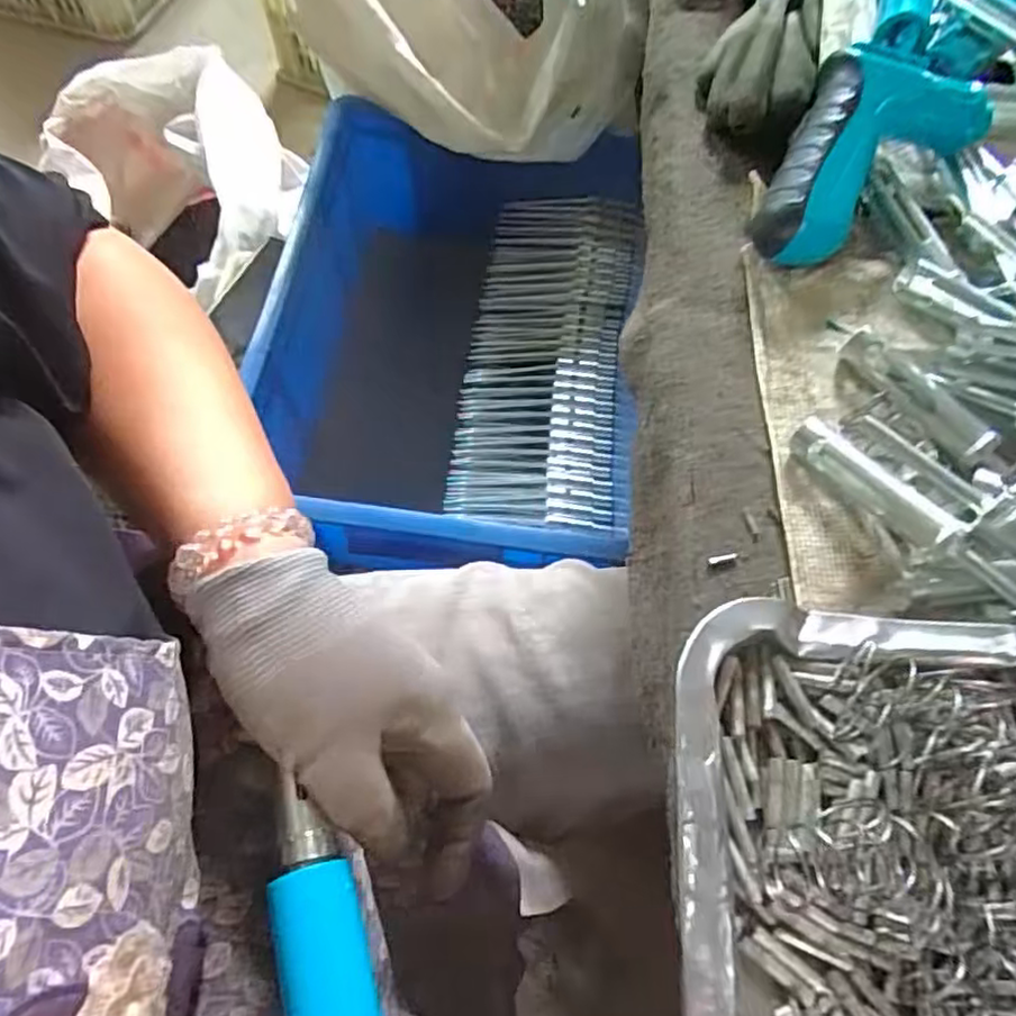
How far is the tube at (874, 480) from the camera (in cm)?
29.7
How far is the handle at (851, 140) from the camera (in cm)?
35.9
